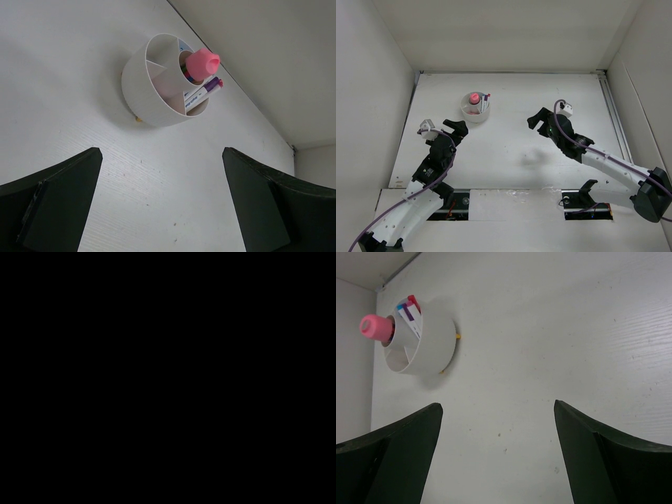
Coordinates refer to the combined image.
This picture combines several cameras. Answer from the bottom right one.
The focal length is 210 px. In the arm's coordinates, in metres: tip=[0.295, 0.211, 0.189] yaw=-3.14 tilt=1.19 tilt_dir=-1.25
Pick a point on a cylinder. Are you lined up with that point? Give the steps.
Cylinder: at (375, 327)
Where the gripper would land if lowered straight down: (577, 412)
Offset right in the picture ≈ -0.272 m
Offset up in the picture ≈ 0.146 m
Picture right, in the arm's axes = (cos(yaw), sin(yaw)) = (cos(-3.14), sin(-3.14)) = (-1.000, -0.002)
Picture up, in the arm's axes = (-sin(yaw), cos(yaw)) = (0.002, -1.000)
Move = offset right × picture right + offset up × picture up = -0.272 × (-1.000, -0.002) + 0.146 × (0.002, -1.000) = (0.272, -0.145) m
Goal = tip + move = (0.295, 0.211) + (0.272, -0.145) = (0.567, 0.066) m
Distance to move = √(0.272² + (-0.145)²) = 0.308 m
Lined up (within 0.02 m)? 0.308 ≥ 0.02, so no
